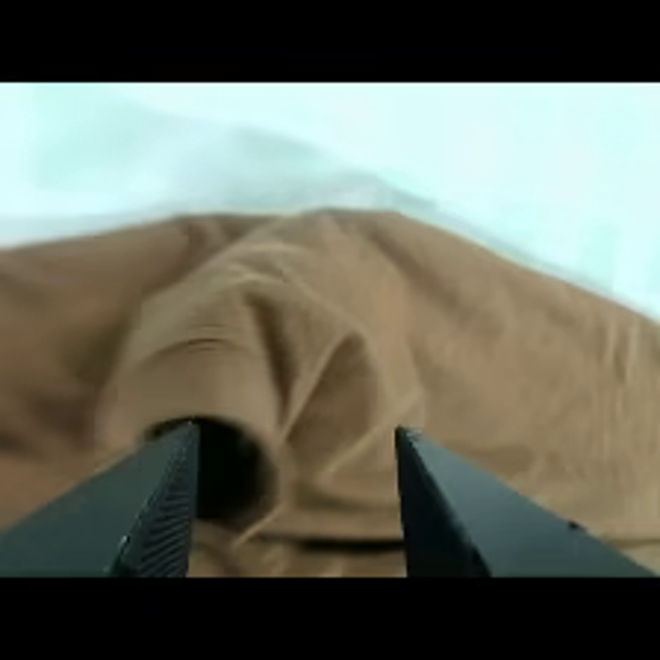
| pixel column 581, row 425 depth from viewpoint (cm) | 44.0 |
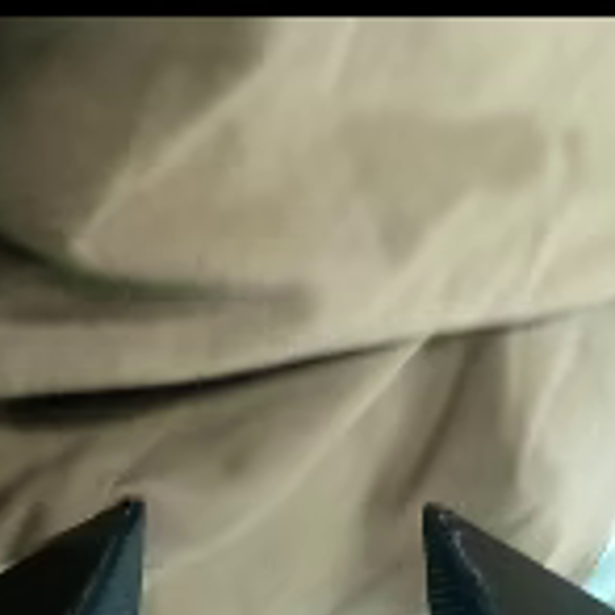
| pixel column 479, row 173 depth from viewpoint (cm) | 27.2 |
